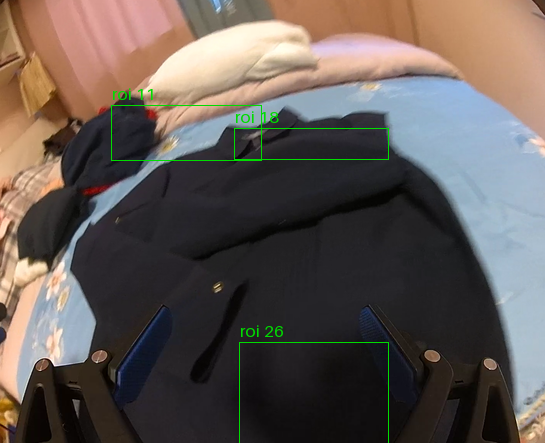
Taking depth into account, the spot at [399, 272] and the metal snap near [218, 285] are 17.7 centimeters apart.
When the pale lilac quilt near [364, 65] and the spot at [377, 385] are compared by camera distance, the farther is the pale lilac quilt near [364, 65].
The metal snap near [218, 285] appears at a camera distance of 22.8 centimeters.
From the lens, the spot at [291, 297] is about 21.9 centimeters away.
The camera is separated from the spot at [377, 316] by 9.7 centimeters.
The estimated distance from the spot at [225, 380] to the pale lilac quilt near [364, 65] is 78.9 centimeters.
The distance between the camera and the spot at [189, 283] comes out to 24.3 centimeters.
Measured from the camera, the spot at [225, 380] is 17.7 centimeters away.
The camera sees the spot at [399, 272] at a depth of 19.3 centimeters.
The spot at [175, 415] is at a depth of 15.7 centimeters.
